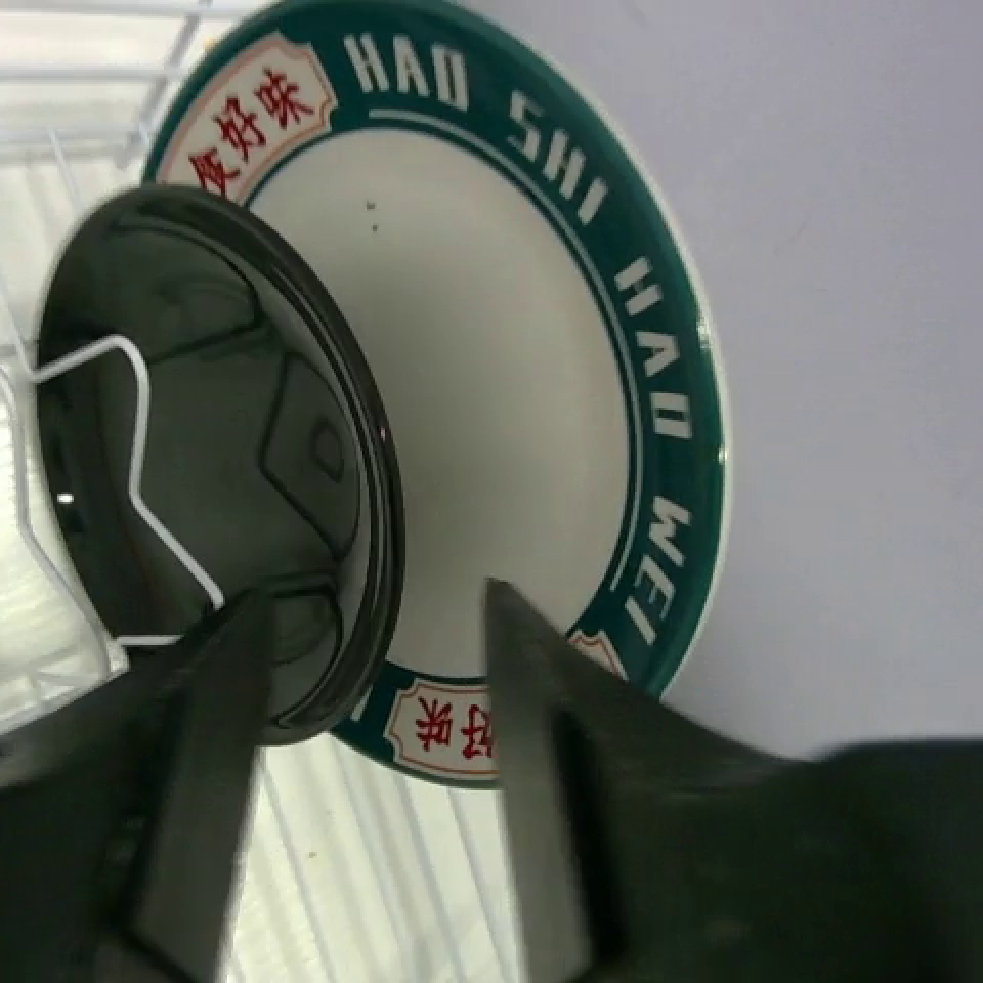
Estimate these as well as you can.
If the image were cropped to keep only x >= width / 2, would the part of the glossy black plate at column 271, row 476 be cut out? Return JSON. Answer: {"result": "yes"}
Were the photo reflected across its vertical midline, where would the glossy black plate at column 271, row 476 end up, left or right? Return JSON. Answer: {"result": "right"}
